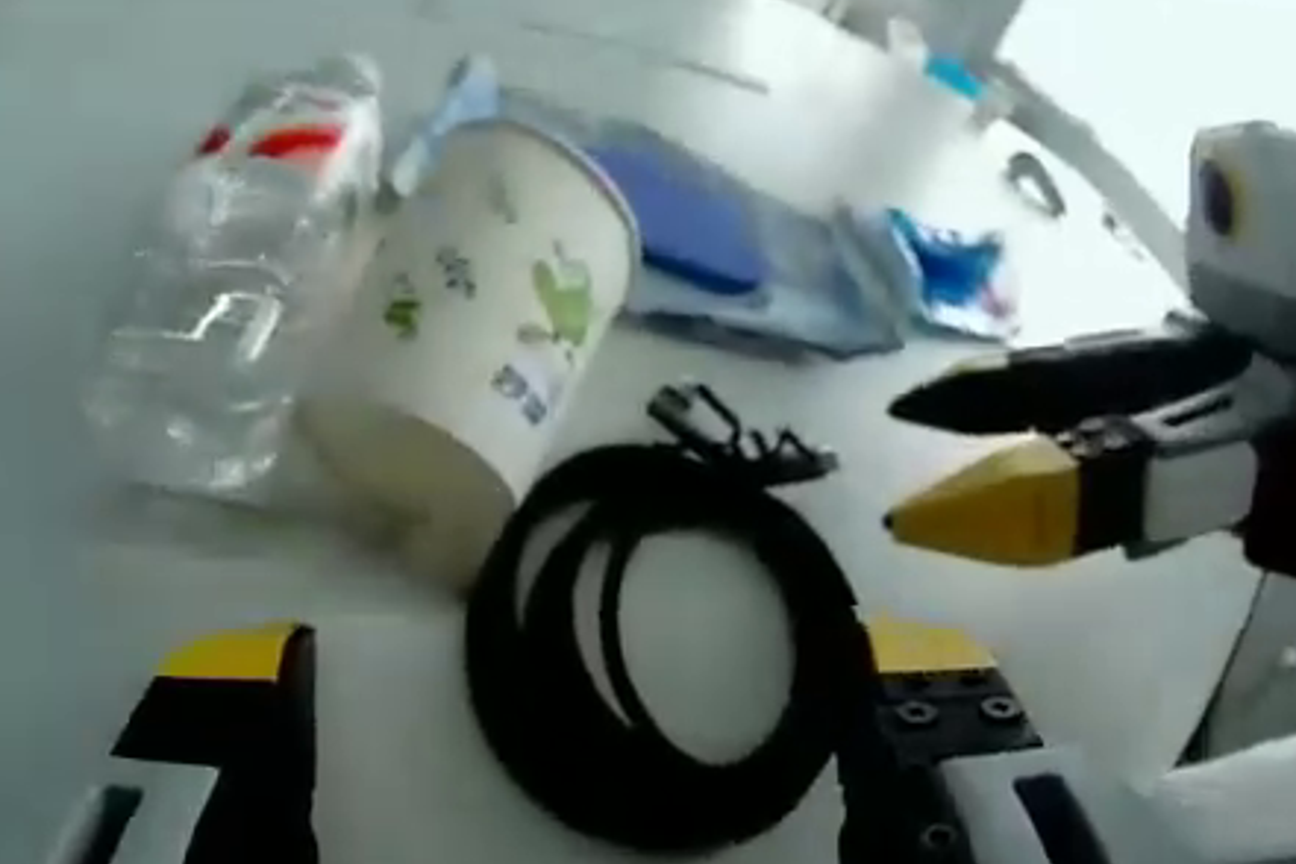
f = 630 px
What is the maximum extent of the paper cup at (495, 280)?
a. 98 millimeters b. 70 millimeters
a
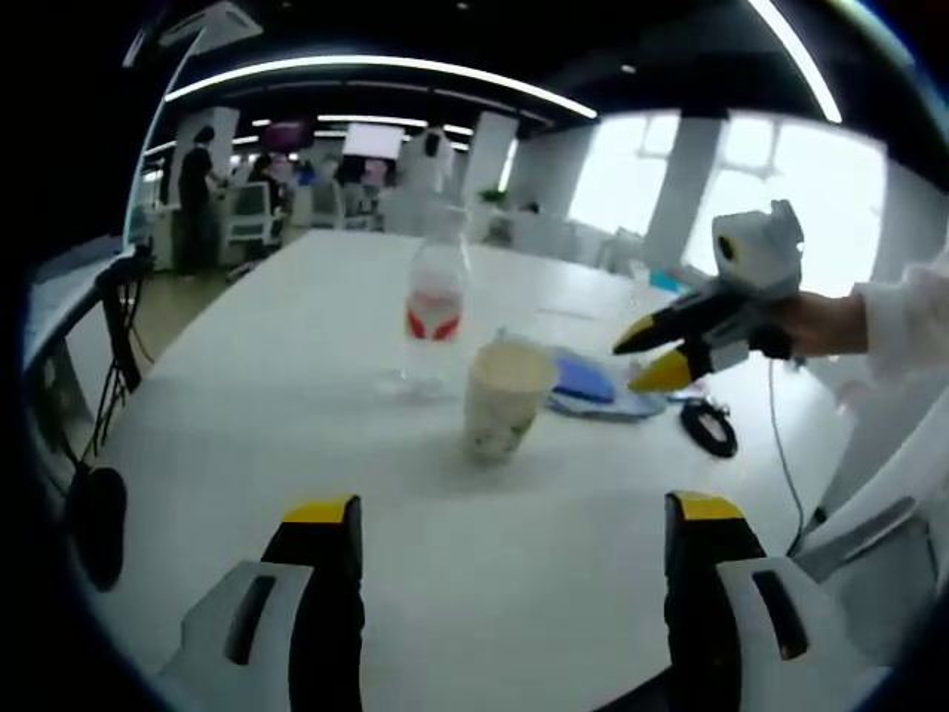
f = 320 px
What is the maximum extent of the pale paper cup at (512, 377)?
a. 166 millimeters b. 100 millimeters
b
